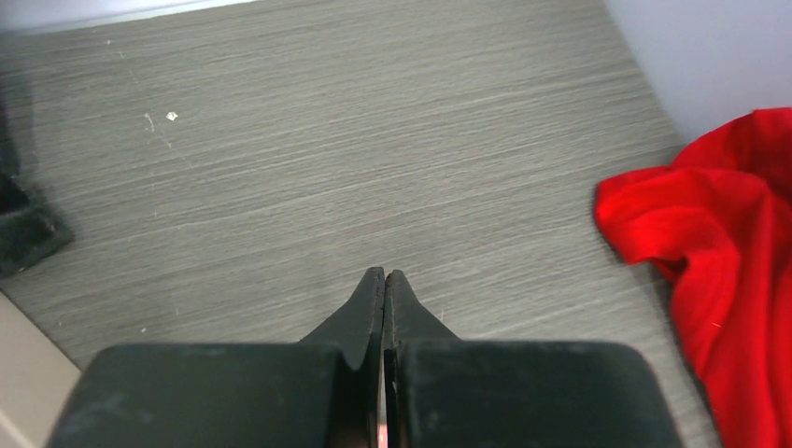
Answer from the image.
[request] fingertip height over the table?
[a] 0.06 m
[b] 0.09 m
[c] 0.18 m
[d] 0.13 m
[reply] d
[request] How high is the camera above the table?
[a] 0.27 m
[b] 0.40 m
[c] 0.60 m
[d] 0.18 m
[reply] a
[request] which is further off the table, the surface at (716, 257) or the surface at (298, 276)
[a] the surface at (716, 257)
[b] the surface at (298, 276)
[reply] a
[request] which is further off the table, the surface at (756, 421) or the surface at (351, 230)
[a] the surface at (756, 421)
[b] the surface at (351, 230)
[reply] a
